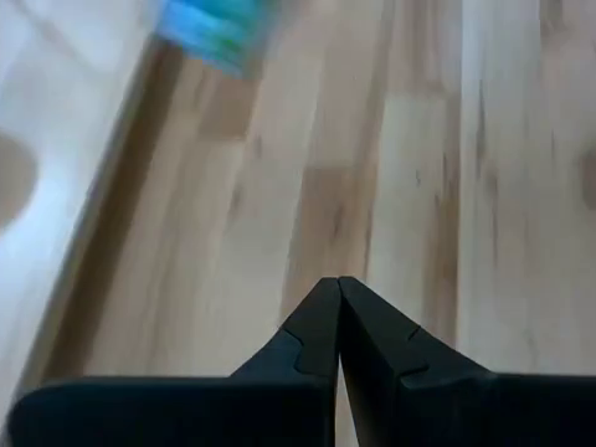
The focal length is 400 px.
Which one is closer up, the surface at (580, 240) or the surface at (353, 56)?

the surface at (580, 240)

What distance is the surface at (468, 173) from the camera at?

21.4 cm

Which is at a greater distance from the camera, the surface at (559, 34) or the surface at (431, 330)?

the surface at (559, 34)

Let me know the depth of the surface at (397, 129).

23.6 cm

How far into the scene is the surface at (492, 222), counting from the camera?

20.0 cm

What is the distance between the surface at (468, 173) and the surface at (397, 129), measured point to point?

4.9 cm

